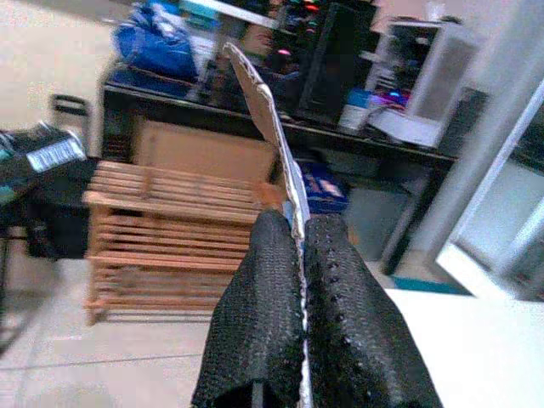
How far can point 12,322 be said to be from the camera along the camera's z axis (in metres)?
0.984

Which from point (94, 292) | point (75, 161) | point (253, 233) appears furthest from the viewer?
point (94, 292)

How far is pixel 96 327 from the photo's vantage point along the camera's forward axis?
3.391 feet

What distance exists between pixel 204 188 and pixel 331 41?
0.609 m

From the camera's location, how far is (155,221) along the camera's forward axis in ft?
3.818

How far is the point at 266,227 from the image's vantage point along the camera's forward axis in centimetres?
8.6

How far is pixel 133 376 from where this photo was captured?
3.082ft

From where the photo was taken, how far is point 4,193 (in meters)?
0.225

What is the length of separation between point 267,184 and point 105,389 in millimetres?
750

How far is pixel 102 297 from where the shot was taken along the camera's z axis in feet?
3.606

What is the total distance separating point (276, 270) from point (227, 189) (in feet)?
3.432

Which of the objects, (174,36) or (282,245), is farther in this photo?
(174,36)

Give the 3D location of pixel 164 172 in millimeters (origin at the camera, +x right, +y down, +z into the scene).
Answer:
(-344, -86, 1091)

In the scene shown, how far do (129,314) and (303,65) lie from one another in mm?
981

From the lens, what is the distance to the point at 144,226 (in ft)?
3.688

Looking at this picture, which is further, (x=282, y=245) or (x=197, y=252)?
(x=197, y=252)

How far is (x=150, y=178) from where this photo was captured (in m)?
1.011

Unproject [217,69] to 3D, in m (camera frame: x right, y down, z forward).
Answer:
(-0.185, -0.437, 1.144)

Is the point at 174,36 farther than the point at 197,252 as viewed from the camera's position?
Yes

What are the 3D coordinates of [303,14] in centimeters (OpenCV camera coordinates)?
(11.6, -68.4, 126.2)

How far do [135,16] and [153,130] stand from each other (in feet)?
1.670

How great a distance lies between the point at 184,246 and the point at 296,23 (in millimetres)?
914

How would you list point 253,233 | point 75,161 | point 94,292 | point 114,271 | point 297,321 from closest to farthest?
1. point 297,321
2. point 253,233
3. point 75,161
4. point 94,292
5. point 114,271
